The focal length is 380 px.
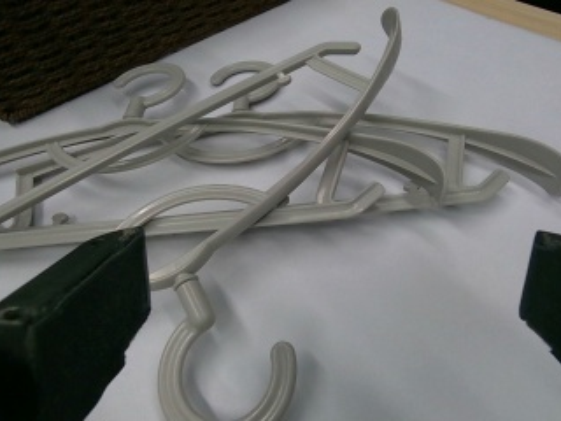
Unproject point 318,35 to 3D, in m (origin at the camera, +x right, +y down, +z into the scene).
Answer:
(0.037, -0.172, 0.373)

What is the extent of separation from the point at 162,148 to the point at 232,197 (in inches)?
2.78

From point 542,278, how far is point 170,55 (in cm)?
37.3

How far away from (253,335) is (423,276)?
99 mm

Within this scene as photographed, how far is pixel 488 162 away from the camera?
0.833 ft

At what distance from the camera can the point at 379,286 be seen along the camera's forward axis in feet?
0.68

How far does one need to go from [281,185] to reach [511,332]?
143 mm

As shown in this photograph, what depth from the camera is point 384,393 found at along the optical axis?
176 mm

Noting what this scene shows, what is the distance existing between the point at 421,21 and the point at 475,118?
149mm

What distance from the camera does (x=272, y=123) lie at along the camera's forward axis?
272 mm

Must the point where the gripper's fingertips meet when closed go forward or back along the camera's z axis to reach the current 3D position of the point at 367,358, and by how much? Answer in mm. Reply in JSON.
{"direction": "forward", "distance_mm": 74}

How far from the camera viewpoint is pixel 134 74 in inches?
13.46

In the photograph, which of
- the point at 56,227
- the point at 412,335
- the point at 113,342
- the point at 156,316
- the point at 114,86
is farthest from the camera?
the point at 114,86

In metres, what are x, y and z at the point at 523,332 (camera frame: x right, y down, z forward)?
(0.122, 0.061, 0.186)

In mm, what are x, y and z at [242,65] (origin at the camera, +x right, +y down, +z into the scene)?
(-34, -132, 348)

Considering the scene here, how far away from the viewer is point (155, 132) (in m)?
0.26

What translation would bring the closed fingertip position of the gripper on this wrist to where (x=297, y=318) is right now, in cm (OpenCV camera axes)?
(-0.4, 5.1, 9.0)

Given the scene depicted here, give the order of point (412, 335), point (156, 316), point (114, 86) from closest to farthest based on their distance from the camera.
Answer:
point (412, 335) → point (156, 316) → point (114, 86)

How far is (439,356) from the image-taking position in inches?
7.21

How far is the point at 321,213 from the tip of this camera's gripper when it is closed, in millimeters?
112

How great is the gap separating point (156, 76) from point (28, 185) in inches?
5.79

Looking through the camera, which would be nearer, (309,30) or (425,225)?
(425,225)

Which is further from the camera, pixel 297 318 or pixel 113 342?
pixel 297 318

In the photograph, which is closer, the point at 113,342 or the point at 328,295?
the point at 113,342

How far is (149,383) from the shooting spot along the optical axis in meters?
0.19

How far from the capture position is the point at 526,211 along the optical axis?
0.749 ft

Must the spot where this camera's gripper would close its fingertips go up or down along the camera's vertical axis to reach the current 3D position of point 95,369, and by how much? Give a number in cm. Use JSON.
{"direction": "down", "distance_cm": 2.2}
